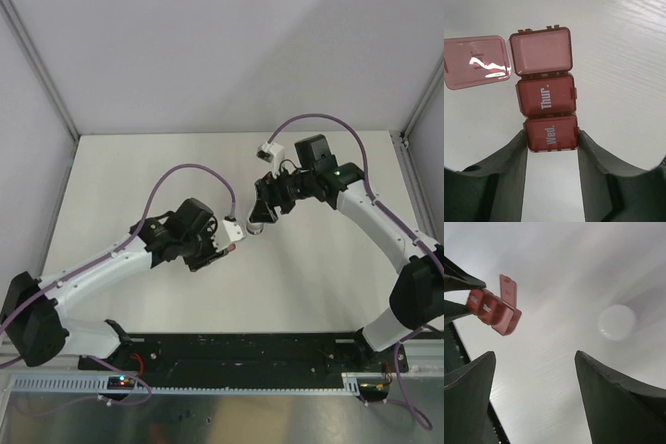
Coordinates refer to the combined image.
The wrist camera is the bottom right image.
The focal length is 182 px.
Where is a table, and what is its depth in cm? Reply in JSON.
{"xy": [571, 263], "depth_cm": 33.5}
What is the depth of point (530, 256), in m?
0.368
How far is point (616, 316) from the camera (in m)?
0.228
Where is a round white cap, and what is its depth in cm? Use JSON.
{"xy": [617, 322], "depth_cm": 22.8}
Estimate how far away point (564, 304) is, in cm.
34.0
